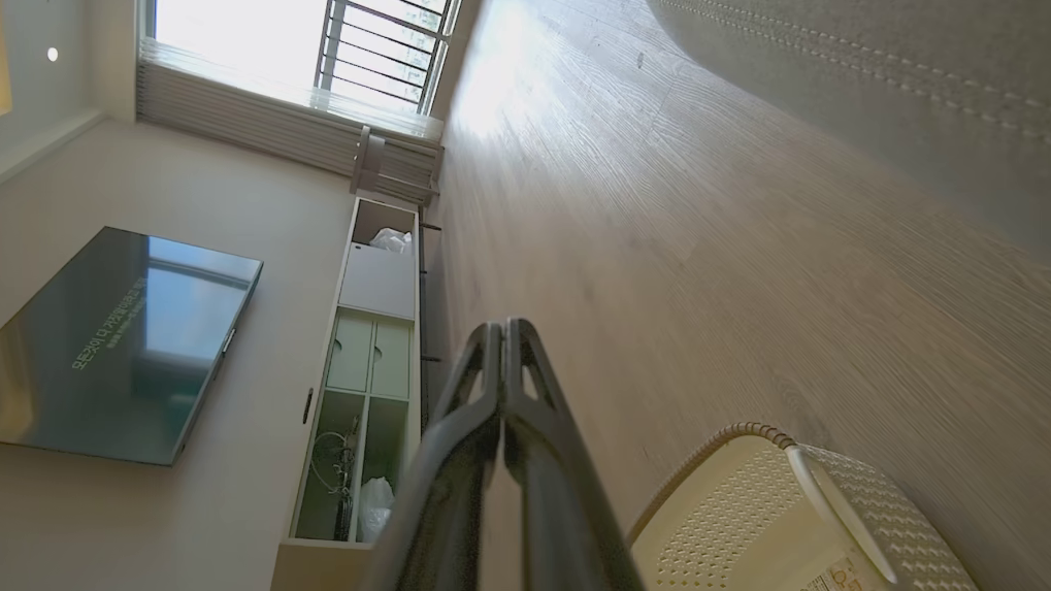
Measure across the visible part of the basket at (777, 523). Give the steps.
True size: about 24.8 cm
Edge pixels: (635, 523), (929, 523)
Size in the image = 929 - 635 = 294 px
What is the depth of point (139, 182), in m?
2.818
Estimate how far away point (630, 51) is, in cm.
113.6
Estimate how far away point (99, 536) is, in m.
1.430
